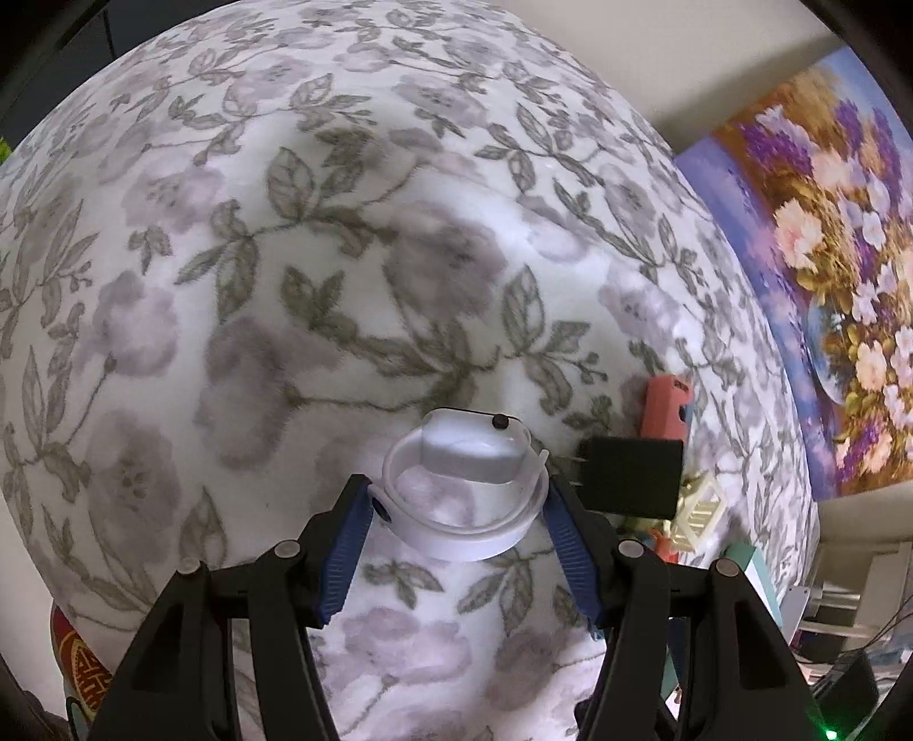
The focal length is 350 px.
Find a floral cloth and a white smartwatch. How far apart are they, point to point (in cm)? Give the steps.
Floral cloth: pixel (293, 229), depth ≈ 14.5 cm
White smartwatch: pixel (457, 443), depth ≈ 12.2 cm
Gap in the image plane ≈ 12.6 cm
Depth gap = 14.5 - 12.2 = 2.3 cm
Distance = sqrt(gap in the image plane^2 + depth gap^2) = sqrt(12.6^2 + 2.3^2) = 12.8 cm
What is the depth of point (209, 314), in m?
0.128
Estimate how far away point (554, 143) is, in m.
0.214
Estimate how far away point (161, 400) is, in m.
0.116
